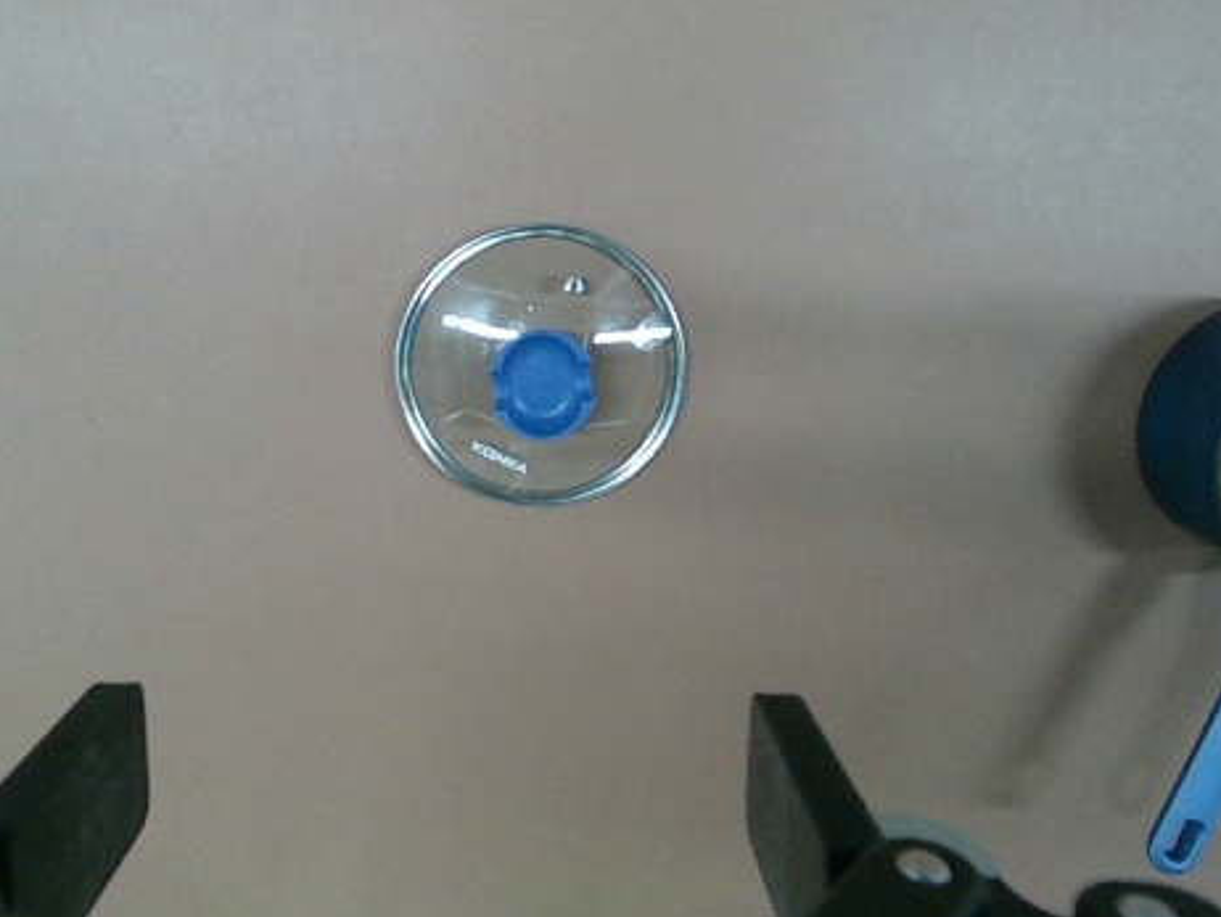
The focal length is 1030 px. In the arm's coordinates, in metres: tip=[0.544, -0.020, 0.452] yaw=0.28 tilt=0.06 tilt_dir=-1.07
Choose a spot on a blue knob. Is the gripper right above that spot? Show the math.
Blue knob: pixel (543, 373)
Where the gripper would land: (487, 361)
Offset right in the picture ≈ 0.031 m
Offset up in the picture ≈ 0.002 m
Picture right, in the arm's axes = (cos(yaw), sin(yaw)) = (cos(0.28), sin(0.28)) = (0.961, 0.276)
Picture up, in the arm's axes = (-sin(yaw), cos(yaw)) = (-0.276, 0.961)
Move = offset right × picture right + offset up × picture up = 0.031 × (0.961, 0.276) + 0.002 × (-0.276, 0.961) = (0.029, 0.010) m
Target = tip + move = (0.544, -0.020) + (0.029, 0.010) = (0.573, -0.010) m
Length of the move = √(0.029² + 0.010²) = 0.031 m
Lined up (within 0.02 m)? 0.031 ≥ 0.02, so no
